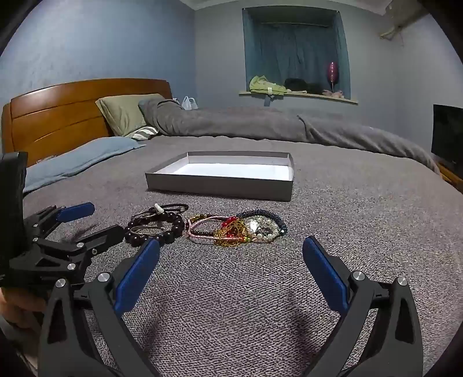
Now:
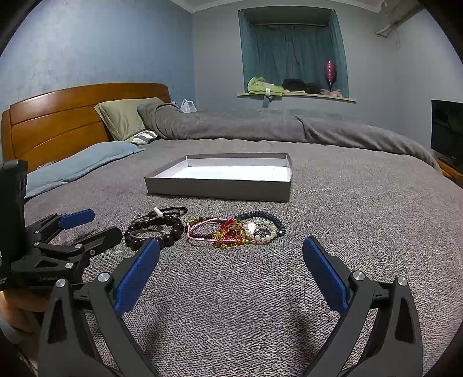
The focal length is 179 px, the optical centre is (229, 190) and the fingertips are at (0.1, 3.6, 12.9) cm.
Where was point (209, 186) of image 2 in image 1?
[211, 183]
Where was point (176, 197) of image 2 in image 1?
[177, 193]
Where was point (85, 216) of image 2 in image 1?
[84, 210]
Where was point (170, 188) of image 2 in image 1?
[170, 184]
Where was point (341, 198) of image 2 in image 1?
[343, 199]
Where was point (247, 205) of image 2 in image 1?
[248, 203]
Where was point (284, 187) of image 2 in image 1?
[286, 186]
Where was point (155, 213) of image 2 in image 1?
[156, 209]
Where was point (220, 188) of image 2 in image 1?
[221, 186]
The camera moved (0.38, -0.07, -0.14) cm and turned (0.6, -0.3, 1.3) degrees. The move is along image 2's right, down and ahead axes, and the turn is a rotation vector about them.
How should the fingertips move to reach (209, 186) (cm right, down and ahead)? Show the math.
Match in image 1: (211, 183)
Lens distortion: small
Corrected for the turn = (211, 183) rotated by (-0.6, 0.3, -1.3) degrees = (212, 185)
Parallax in x = 212 - 209 = 3 px, too small to triangulate
Depth ≈ 30.8 cm
Right of the camera ≈ -3.3 cm
Down from the camera ≈ -0.6 cm
Offset = (right, down, depth) - fingertips = (-3.3, -0.6, 30.8) - (0.1, 3.6, 12.9) = (-3.4, -4.2, 17.9) cm
Would the fingertips close on that exact spot? no
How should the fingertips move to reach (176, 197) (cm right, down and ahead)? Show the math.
Match in image 1: (177, 193)
Lens distortion: small
Corrected for the turn = (177, 193) rotated by (-0.6, 0.3, -1.3) degrees = (178, 196)
Parallax in x = 178 - 176 = 2 px, too small to triangulate
Depth ≈ 33.8 cm
Right of the camera ≈ -10.2 cm
Down from the camera ≈ 1.4 cm
Offset = (right, down, depth) - fingertips = (-10.2, 1.4, 33.8) - (0.1, 3.6, 12.9) = (-10.3, -2.2, 20.9) cm
Would the fingertips close on that exact spot? no
